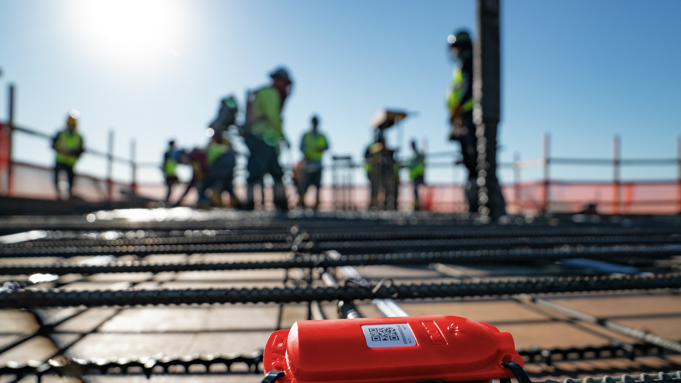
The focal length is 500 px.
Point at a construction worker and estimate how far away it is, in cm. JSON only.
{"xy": [468, 126], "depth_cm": 443.8}
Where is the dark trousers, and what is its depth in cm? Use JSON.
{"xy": [474, 171], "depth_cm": 452.5}
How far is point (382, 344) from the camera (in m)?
1.100
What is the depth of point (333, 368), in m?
1.088
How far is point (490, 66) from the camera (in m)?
3.553
